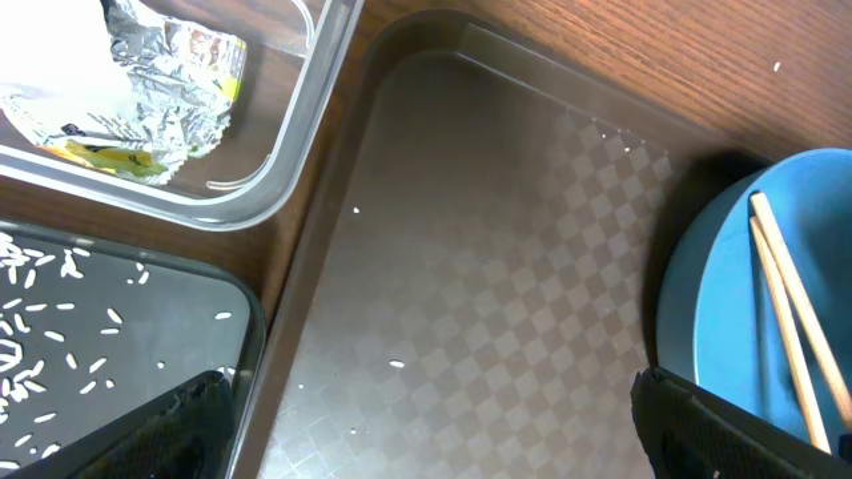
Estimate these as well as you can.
left or right from the fingertips to the light blue cup near (720, 347) = Right.
the brown tray near (515, 186) L-R distance from jaws = 4.7 centimetres right.
the brown tray near (515, 186) forward separation from fingertips along the tool axis = 14.9 centimetres.
range to the light blue cup near (720, 347) = 26.4 centimetres.
